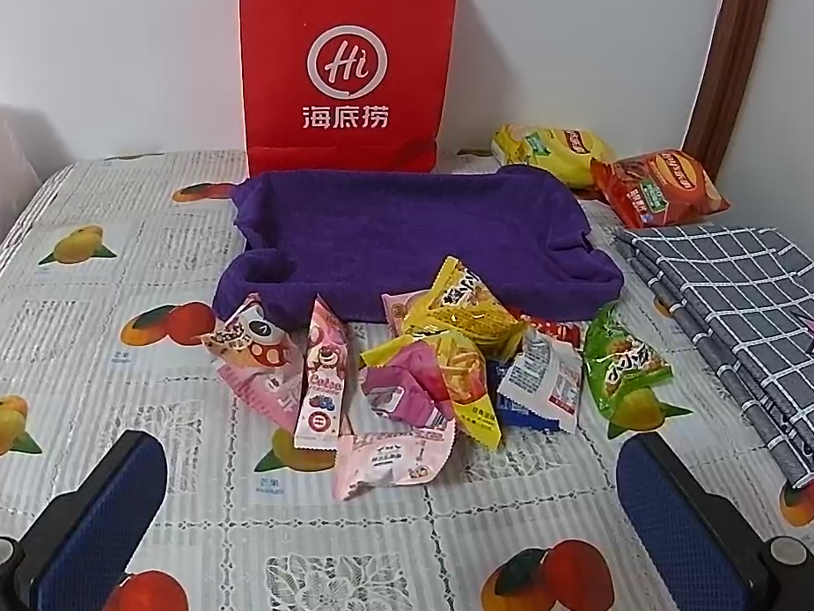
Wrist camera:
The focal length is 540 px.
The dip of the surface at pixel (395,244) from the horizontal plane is 1°.
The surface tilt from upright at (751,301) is 85°.
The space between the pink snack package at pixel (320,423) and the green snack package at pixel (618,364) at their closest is 0.179 metres.
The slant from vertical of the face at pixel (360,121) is 4°.
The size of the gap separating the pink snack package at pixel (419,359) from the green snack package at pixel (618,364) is 0.121 metres.
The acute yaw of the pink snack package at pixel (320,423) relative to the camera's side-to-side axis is 90°.
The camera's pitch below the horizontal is 39°.
